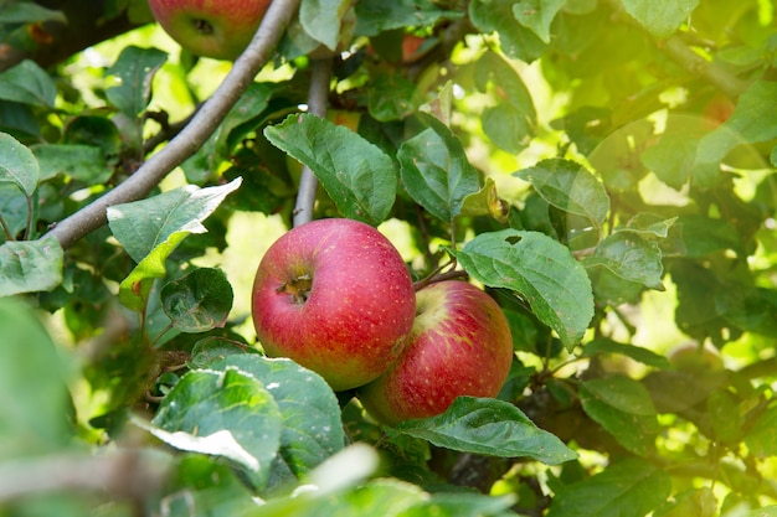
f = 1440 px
A gripper closing on the ripe red apple at <334, 300> needs an opening of about 7.2 cm.
In this image, the depth of the twig at <318, 110> is roughly 75.6 cm.
The true width of the twig at <318, 110> is 0.9 cm.
